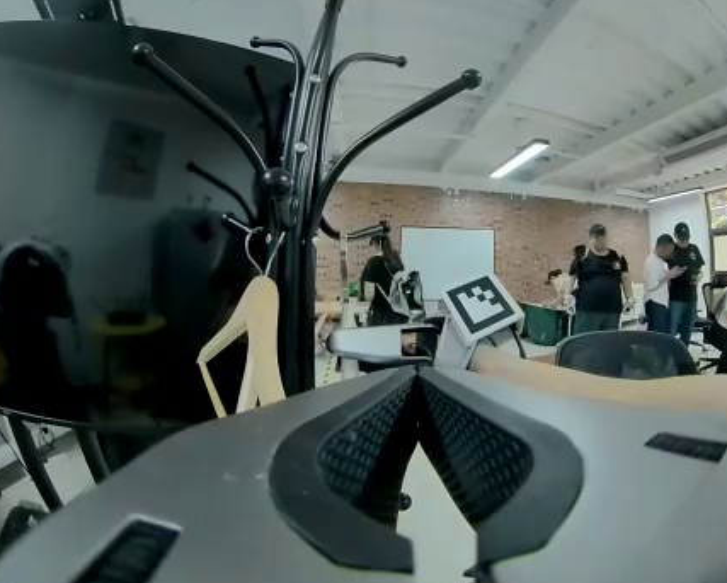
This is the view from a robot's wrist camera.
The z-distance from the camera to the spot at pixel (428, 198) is 3.69 m.
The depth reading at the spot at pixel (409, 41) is 1.31 m.
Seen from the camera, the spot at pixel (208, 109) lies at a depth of 0.21 m.
